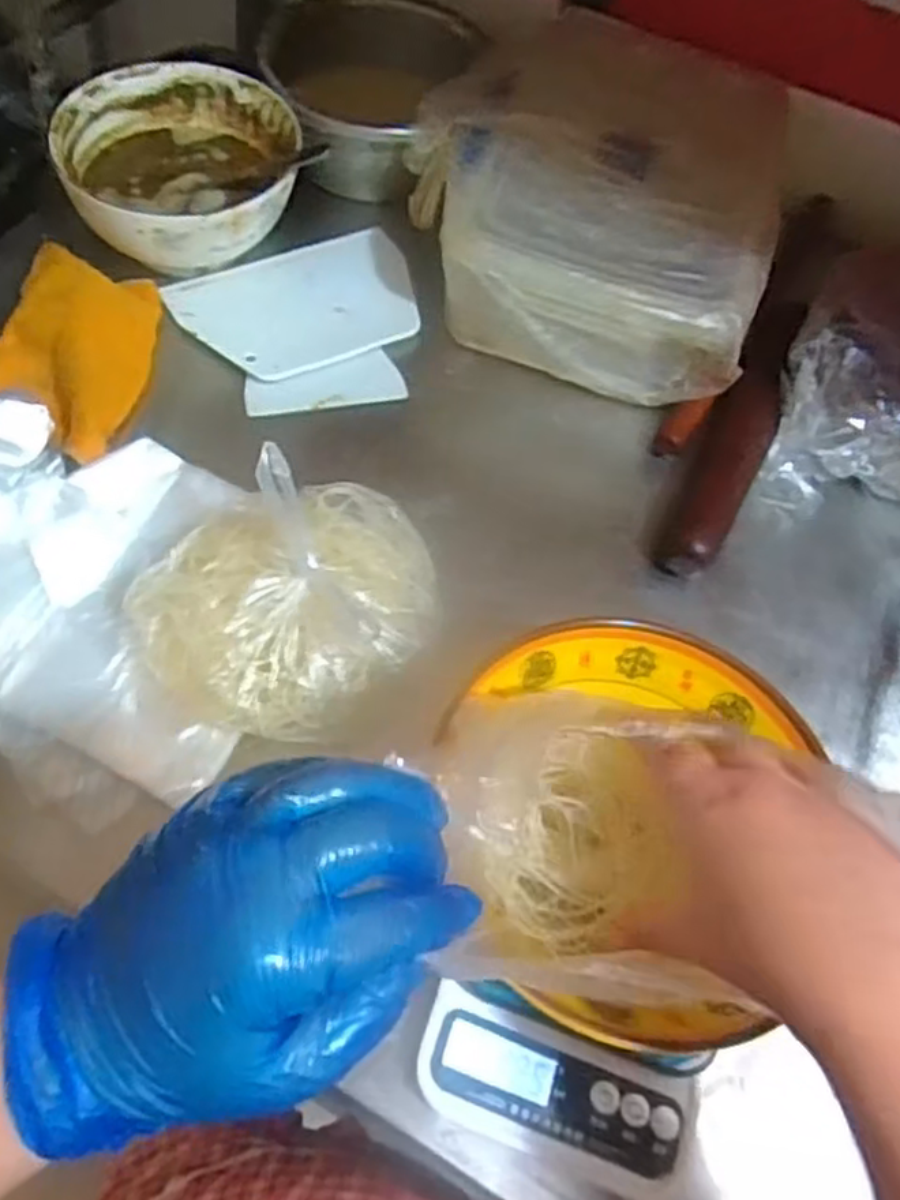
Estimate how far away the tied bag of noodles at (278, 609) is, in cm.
49.4
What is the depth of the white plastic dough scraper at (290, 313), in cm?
69.3
